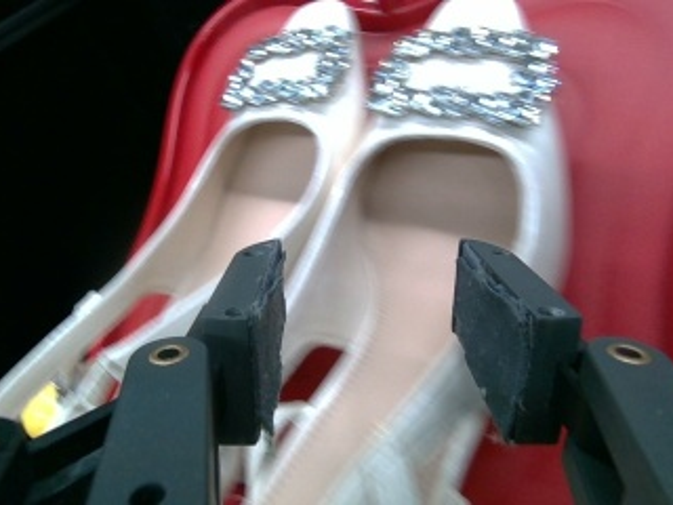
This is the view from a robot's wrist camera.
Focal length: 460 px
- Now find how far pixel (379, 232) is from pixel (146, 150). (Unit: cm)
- 130.3 cm
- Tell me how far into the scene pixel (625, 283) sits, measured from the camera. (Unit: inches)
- 6.3 in
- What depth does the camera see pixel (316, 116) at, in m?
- 0.196 m
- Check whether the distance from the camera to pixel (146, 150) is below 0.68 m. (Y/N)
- N
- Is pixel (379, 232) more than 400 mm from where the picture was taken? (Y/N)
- N
